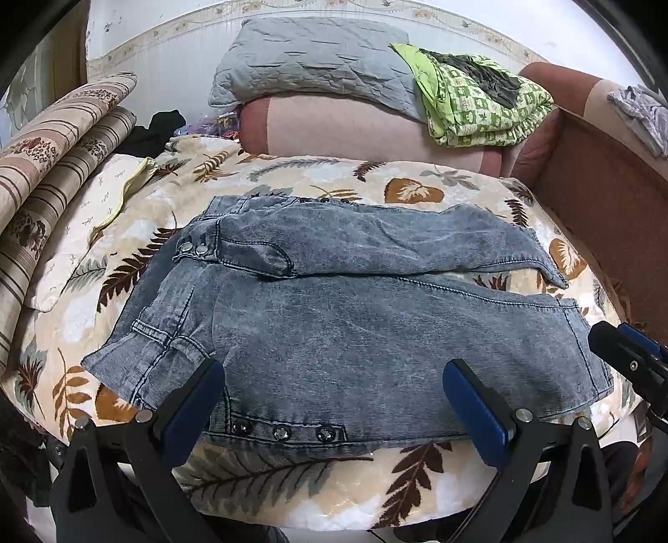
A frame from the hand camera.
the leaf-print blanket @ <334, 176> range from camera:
49.4 cm
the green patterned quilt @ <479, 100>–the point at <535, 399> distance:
66.3 cm
